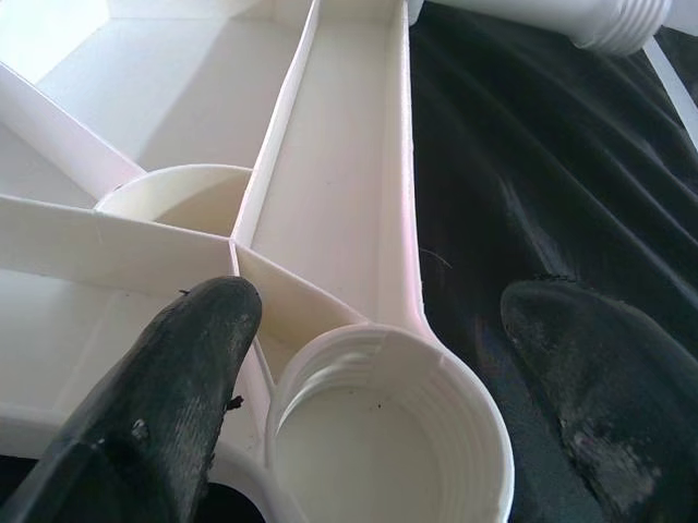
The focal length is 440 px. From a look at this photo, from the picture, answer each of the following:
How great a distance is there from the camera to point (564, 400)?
0.08 meters

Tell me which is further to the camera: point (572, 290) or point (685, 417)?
point (572, 290)

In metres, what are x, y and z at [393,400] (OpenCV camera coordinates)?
(0.013, 0.044, 0.134)

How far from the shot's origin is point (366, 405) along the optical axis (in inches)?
5.31

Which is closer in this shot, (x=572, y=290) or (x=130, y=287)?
(x=572, y=290)

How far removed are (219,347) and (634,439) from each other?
0.07 metres

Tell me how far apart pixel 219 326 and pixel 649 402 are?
70 millimetres

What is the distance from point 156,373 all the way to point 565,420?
68 millimetres

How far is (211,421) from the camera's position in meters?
0.07

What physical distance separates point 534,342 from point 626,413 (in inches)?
0.95

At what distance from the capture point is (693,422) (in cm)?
5.8

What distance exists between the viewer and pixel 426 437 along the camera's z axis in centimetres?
13.1

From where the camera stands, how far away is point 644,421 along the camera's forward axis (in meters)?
0.06

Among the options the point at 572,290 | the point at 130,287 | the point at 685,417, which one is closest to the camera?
the point at 685,417

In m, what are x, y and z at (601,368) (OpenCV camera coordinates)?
(0.040, 0.018, 0.070)

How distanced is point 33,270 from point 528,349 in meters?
0.17

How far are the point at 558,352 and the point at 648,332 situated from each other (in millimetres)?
15

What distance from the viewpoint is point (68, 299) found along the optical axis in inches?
6.36

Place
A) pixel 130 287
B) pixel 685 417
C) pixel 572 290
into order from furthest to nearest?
pixel 130 287 → pixel 572 290 → pixel 685 417

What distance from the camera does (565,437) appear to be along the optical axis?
0.08 meters

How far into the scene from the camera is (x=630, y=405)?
0.209ft

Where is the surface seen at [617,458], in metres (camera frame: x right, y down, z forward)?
(0.039, 0.030, 0.064)
